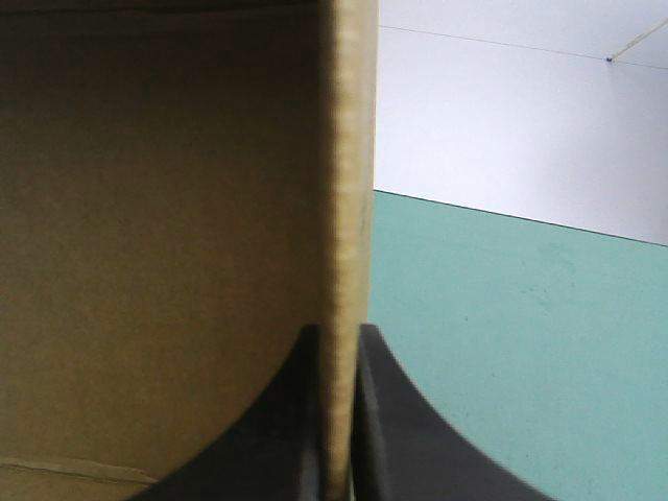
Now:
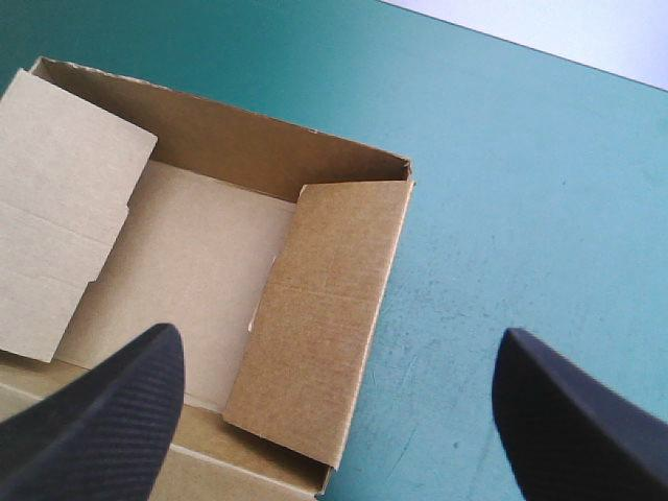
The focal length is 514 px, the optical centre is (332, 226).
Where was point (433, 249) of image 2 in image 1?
hidden
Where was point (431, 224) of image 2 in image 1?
hidden
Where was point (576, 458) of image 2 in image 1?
on the gripper
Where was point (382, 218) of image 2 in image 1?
hidden
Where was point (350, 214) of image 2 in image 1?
hidden
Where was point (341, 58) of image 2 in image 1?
hidden
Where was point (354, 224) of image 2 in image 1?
hidden
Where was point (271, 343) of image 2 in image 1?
out of view
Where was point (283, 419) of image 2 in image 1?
out of view
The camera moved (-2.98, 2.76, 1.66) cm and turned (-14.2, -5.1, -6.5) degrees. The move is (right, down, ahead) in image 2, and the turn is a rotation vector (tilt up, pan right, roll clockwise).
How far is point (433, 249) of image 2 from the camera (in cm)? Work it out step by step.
In image 1: hidden, so can't triangulate
Estimated depth ≈ 44.6 cm
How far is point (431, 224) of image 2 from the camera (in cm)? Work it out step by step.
In image 1: hidden, so can't triangulate
Estimated depth ≈ 45.5 cm
